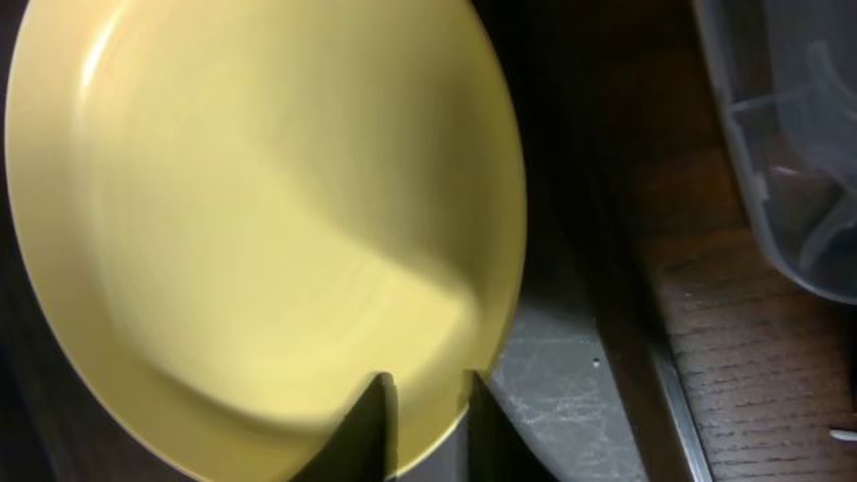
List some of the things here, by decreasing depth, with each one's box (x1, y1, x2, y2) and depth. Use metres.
yellow plate: [5, 0, 525, 481], 0.146 m
clear plastic container: [695, 0, 857, 304], 0.088 m

